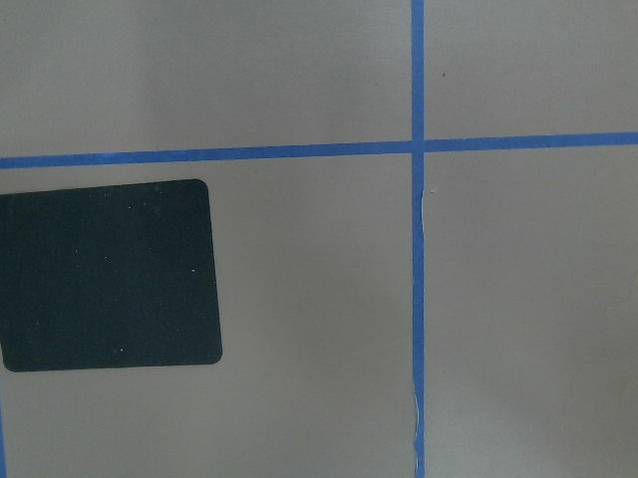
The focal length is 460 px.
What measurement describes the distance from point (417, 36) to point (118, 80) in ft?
0.836

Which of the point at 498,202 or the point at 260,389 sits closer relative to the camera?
the point at 498,202

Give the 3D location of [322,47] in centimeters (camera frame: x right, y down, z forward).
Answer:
(0.3, -15.7, 38.0)

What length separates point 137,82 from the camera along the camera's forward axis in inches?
15.49

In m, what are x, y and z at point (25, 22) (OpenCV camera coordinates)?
(-0.254, -0.186, 0.396)

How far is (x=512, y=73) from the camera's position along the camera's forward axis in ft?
1.218

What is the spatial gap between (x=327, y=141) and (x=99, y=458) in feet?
1.190

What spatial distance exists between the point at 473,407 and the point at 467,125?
24.2 centimetres

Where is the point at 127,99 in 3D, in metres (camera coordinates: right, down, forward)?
(-0.165, -0.119, 0.396)

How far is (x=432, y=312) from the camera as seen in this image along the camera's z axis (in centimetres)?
39.5

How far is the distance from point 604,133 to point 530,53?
89 mm

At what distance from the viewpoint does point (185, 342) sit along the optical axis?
16.27 inches

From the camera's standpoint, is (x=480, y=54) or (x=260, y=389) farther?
(x=260, y=389)

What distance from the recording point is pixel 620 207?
376 millimetres

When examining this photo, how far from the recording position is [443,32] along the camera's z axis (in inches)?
14.64

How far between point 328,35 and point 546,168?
8.27 inches

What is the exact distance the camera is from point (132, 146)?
0.399 metres

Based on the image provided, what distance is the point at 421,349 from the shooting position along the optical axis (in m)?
0.399

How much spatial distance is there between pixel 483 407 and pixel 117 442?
1.104 feet

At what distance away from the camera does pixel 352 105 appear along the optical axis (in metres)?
0.383
